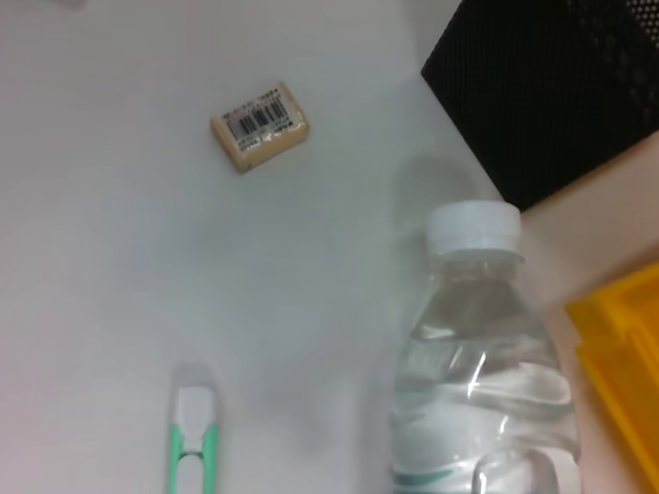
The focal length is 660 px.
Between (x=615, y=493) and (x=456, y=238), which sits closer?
(x=456, y=238)

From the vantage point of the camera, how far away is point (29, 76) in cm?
25.2

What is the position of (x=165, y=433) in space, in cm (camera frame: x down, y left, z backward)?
(6.5, 5.7, -23.2)

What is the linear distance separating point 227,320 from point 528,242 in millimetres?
122

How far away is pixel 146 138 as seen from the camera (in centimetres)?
25.3

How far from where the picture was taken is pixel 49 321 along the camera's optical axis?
0.23m

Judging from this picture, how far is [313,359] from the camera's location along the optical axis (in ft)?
0.80

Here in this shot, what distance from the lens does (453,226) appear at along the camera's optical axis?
8.83 inches

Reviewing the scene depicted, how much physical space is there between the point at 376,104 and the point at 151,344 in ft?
0.42

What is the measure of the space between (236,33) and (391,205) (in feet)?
0.30

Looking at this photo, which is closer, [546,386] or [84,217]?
[546,386]

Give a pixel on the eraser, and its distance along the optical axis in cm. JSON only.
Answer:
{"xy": [260, 125], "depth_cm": 24.9}

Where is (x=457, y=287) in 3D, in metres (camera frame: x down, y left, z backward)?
(0.013, -0.042, -0.219)

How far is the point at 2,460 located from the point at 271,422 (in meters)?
0.09

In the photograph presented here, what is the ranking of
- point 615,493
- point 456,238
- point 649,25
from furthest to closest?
point 615,493 → point 456,238 → point 649,25

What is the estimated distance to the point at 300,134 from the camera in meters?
0.25

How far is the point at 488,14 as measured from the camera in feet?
0.71

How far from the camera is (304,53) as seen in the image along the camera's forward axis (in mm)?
269
